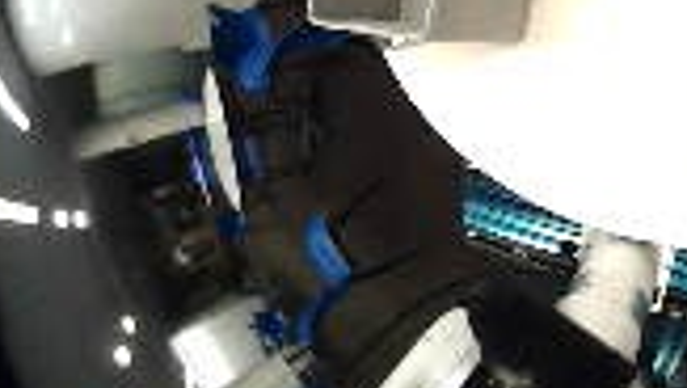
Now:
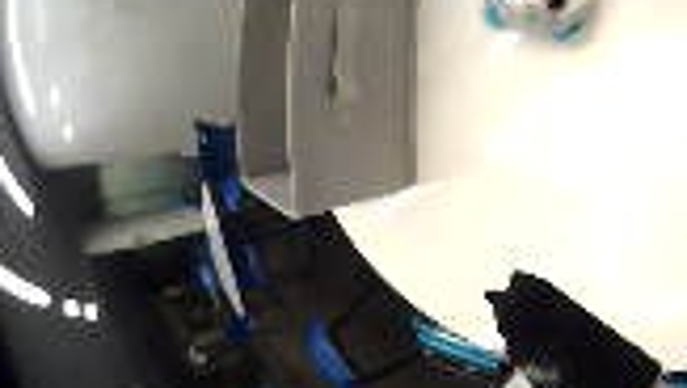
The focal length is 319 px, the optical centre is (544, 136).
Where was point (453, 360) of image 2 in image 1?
[500, 242]
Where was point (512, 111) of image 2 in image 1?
out of view
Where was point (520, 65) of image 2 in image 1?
out of view
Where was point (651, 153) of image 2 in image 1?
out of view
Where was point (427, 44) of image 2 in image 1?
out of view
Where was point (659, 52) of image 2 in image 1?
out of view
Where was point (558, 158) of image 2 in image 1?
out of view
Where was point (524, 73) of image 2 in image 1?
out of view
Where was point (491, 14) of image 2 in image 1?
out of view
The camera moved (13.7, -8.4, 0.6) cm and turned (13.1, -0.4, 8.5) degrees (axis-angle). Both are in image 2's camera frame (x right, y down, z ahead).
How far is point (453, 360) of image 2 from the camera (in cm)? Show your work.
In image 1: (500, 242)
Lens distortion: too large to triangulate
Depth by eye ≈ 50.0 cm
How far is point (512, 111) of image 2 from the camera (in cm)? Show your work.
In image 1: out of view, so can't triangulate
Depth by eye ≈ 32.7 cm
